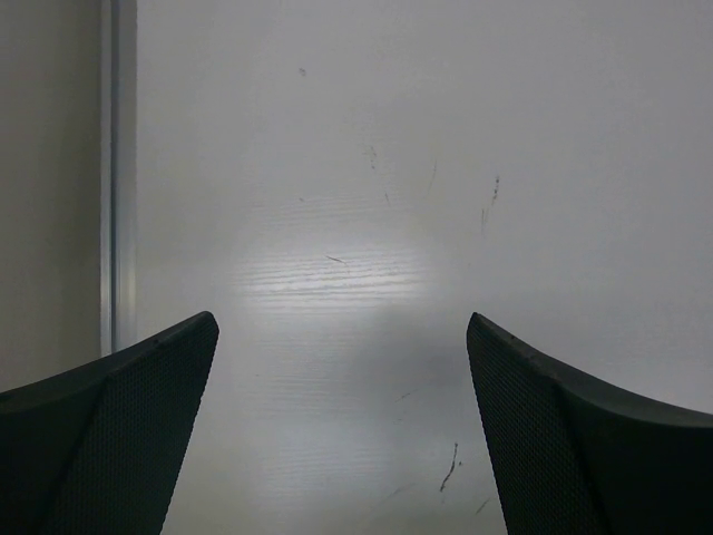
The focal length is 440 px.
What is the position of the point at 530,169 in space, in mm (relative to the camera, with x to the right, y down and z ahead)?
(145, -85, 364)

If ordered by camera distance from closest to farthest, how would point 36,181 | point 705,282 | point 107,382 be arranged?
point 107,382 < point 705,282 < point 36,181

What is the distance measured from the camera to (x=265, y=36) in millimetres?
390

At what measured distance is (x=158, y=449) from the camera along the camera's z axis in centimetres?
10.7

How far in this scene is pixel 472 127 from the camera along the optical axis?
0.370 meters

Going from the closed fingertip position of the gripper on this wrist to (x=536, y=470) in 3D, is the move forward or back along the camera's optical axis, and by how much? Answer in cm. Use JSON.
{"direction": "back", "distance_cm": 6.1}

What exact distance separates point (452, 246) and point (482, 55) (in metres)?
0.169

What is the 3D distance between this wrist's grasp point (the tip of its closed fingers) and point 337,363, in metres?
0.222

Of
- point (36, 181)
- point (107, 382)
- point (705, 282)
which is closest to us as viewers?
point (107, 382)

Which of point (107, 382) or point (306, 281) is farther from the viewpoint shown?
point (306, 281)

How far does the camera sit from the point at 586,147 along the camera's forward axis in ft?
1.188

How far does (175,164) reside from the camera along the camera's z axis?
38.7 cm

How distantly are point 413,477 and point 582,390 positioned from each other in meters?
0.306

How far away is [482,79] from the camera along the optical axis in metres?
0.373

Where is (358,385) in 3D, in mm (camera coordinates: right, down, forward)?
(1, 94, 361)

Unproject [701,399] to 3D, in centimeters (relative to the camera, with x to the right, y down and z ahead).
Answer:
(27.1, 10.1, 34.1)

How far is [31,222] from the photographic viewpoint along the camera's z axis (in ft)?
1.192

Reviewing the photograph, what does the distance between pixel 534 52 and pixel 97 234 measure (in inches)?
16.51

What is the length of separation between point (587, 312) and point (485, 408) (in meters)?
0.273

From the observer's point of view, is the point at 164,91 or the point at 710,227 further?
the point at 164,91

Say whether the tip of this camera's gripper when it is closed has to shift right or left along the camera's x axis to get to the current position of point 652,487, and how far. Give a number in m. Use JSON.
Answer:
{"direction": "right", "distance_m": 0.045}

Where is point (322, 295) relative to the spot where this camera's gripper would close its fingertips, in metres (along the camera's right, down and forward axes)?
(-0.023, 0.004, 0.219)

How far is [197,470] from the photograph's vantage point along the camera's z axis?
0.366 meters

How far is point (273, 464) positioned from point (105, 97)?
1.190 ft

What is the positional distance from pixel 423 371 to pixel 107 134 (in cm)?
35.5

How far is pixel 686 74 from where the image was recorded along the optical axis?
361 millimetres
